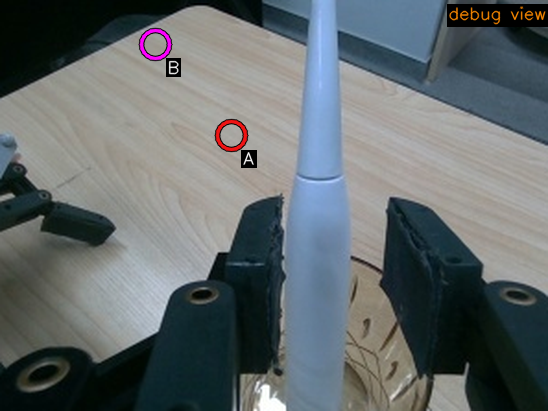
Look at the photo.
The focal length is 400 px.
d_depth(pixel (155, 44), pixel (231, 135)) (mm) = 103
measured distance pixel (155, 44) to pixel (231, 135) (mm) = 184
